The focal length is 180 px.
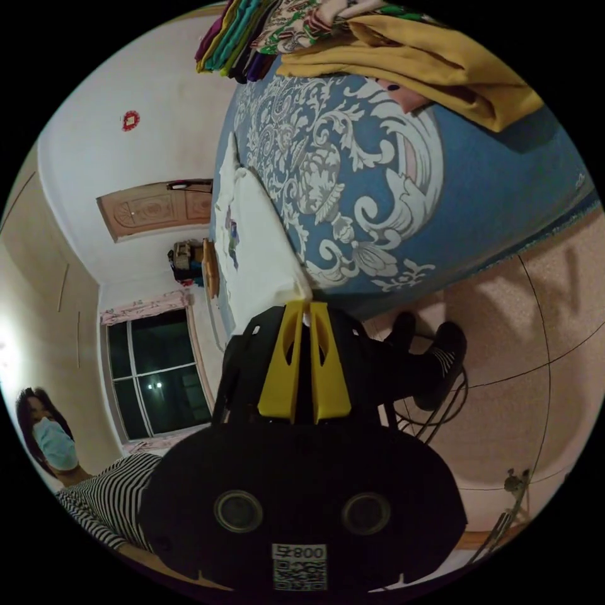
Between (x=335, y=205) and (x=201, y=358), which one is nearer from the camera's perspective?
(x=335, y=205)

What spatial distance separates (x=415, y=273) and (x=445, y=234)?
6.1 centimetres

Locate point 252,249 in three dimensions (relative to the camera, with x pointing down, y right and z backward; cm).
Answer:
(-16.4, -14.6, -46.4)

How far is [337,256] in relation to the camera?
0.653ft

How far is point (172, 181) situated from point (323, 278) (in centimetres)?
415.9

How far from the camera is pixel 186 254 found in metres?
3.76

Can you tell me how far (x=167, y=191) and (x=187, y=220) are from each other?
0.99 metres

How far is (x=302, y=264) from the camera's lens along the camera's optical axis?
25.4 cm

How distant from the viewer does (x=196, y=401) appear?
3.90 meters

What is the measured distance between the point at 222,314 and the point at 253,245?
148.4 cm

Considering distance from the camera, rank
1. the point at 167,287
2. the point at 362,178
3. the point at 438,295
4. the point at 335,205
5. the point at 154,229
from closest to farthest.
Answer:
the point at 362,178, the point at 335,205, the point at 438,295, the point at 154,229, the point at 167,287

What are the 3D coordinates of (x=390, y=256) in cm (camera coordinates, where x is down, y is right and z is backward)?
(-5.1, 8.5, -15.9)

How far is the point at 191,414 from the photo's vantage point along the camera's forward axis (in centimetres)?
371.6

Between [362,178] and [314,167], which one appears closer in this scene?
[362,178]

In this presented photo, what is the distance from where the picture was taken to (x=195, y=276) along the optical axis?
4.17 m

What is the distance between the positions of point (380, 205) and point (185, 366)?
17.989ft

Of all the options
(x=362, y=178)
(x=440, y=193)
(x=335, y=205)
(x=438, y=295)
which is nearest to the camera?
(x=440, y=193)

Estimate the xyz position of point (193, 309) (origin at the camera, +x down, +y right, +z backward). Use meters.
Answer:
(0.047, -3.169, -4.435)

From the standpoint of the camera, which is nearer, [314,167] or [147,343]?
[314,167]

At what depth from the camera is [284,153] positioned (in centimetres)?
23.9

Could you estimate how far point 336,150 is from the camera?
0.485 ft

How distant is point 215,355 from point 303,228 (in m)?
4.90

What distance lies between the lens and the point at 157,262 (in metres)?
3.95
